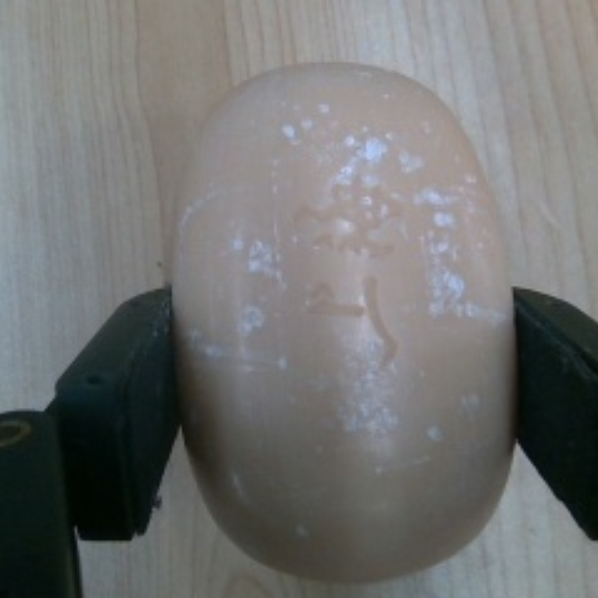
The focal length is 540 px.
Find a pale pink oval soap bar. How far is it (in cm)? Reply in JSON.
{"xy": [345, 332], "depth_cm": 7.2}
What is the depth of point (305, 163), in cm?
7.6
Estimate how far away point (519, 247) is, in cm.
12.7
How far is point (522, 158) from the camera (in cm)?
13.0
